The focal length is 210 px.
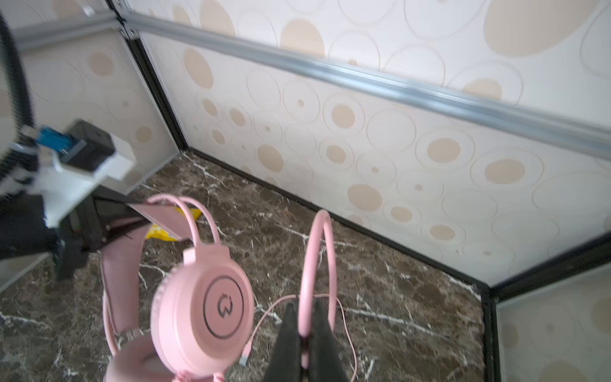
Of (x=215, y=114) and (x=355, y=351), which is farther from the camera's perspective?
(x=215, y=114)

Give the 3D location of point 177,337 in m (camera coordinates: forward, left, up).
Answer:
(0.175, 0.105, -0.114)

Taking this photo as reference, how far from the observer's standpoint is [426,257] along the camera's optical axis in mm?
648

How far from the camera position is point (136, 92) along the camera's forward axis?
2.335 feet

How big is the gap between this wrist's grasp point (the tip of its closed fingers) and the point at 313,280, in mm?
39

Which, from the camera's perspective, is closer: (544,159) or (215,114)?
(544,159)

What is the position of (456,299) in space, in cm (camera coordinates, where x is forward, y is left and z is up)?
(56.9, -40.2, -27.6)

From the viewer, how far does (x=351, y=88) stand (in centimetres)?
42.0

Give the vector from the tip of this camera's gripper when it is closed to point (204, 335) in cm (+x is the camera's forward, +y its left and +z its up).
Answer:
(9.1, 8.6, -6.8)

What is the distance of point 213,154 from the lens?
890 mm

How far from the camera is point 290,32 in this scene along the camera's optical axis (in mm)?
434

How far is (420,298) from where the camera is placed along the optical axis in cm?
56.7

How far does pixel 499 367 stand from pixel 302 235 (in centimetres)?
56.7

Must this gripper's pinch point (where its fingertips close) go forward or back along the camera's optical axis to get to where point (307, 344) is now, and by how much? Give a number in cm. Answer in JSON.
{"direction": "back", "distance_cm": 2.3}

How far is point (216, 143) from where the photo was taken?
0.827 metres

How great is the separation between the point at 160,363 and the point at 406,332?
519 millimetres

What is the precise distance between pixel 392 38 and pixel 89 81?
0.789 m

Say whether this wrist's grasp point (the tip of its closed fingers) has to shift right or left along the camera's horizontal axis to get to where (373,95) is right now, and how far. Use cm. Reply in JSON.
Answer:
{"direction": "right", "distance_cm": 13.9}

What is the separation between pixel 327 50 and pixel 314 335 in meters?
0.464

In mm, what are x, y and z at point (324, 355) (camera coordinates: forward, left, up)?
(64, -6, -47)

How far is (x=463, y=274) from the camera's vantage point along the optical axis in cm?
62.1

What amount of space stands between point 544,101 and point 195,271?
0.517m

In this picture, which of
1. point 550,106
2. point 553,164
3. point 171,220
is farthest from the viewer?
point 553,164

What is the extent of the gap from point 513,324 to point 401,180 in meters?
0.441

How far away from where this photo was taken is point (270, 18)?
0.435m

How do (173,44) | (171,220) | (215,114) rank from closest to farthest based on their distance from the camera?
(171,220) → (173,44) → (215,114)

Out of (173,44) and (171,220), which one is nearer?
(171,220)
